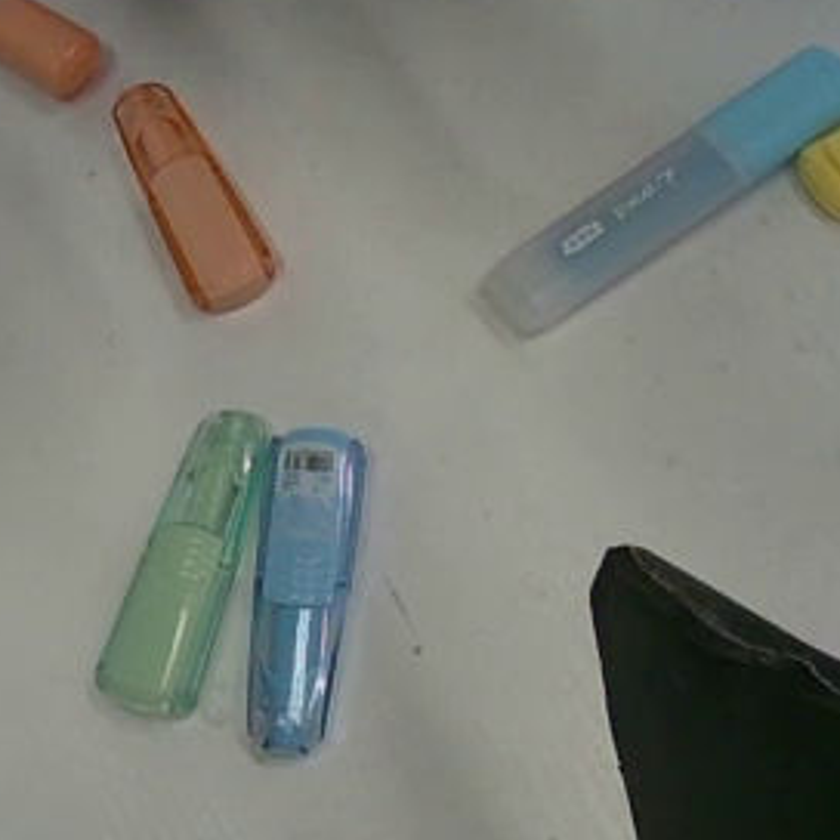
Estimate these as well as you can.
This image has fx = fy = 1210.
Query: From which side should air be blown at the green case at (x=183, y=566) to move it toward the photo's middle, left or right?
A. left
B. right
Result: A
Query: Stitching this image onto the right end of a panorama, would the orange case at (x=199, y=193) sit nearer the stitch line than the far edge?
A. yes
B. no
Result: A
